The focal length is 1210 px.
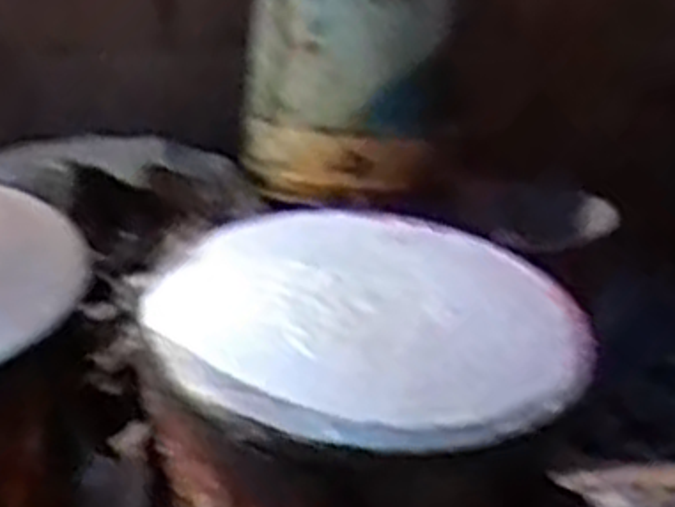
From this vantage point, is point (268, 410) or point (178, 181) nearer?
point (268, 410)

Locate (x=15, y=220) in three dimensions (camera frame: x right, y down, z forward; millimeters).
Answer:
(-294, -30, 1087)

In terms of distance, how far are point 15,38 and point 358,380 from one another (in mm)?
874

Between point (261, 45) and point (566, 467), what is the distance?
0.685m

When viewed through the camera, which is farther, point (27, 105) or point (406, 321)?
point (27, 105)

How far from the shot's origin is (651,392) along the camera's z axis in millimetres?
1683

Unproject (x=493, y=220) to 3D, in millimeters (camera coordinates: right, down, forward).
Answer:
(207, -44, 1622)

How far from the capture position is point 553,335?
41.85 inches

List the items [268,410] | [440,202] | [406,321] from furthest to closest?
[440,202] > [406,321] > [268,410]

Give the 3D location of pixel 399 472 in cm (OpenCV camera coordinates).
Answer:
(4.6, 16.3, 90.7)

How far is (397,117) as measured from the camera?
1.441 meters

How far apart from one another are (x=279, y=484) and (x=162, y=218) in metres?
0.604

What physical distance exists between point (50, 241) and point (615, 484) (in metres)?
0.872

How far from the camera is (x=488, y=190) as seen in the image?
5.187 ft

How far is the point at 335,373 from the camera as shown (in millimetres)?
965

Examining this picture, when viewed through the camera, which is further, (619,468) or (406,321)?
(619,468)

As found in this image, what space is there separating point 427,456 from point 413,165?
2.089 feet

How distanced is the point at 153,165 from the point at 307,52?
262 mm

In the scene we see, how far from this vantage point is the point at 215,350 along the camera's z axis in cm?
97.5

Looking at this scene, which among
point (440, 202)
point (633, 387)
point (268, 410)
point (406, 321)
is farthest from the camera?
point (633, 387)

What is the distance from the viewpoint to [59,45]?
63.75 inches

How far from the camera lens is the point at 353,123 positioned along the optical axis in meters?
1.393

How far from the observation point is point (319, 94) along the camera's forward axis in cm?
142.3
